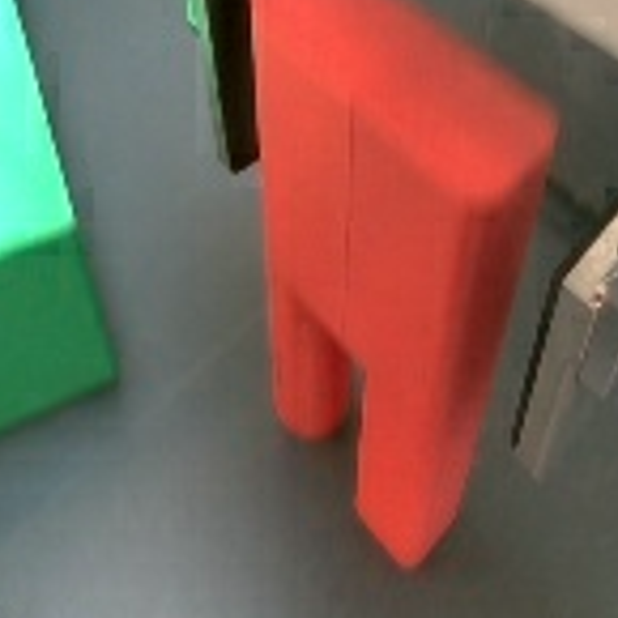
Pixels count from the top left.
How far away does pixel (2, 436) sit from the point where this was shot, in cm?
I'd say 20.1 cm.
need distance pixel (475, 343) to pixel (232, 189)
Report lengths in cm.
Estimated: 14.5 cm.
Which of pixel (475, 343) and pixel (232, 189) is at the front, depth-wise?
Pixel (475, 343) is closer to the camera.
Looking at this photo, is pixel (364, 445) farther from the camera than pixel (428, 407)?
Yep
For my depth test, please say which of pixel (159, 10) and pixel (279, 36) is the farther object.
The farther one is pixel (159, 10).
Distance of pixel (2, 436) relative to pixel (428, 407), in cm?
About 13.3 cm apart.
